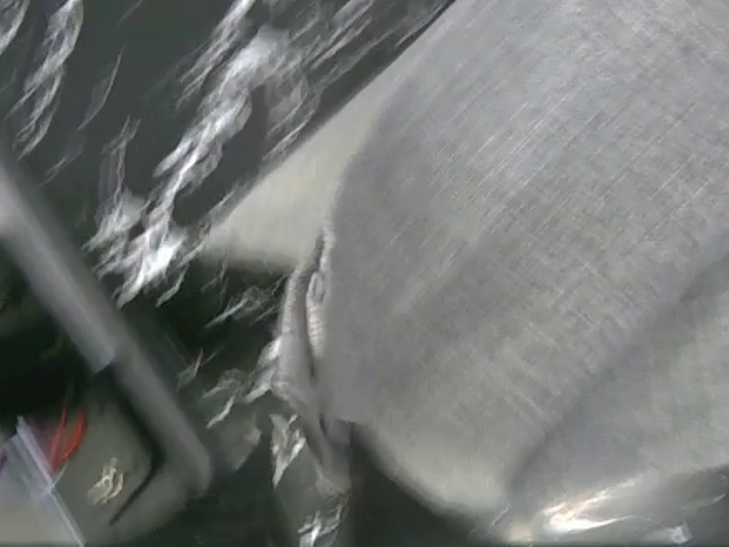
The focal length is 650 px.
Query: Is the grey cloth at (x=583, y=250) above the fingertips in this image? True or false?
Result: True.
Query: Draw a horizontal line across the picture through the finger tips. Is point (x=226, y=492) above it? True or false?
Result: False.
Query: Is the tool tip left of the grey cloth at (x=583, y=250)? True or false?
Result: True.
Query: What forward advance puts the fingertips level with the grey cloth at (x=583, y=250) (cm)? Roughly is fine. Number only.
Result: 9
